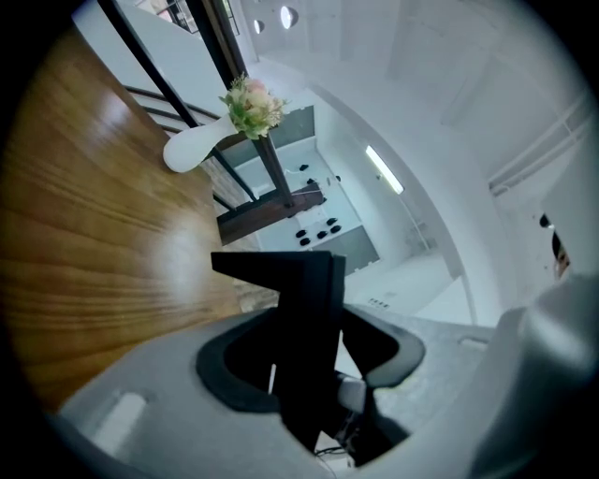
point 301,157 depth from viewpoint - 4100 mm.
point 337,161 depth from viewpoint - 3876 mm.
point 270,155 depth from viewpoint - 705 mm.
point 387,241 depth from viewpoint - 3390 mm.
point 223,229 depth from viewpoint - 1276 mm.
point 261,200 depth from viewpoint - 1041 mm.
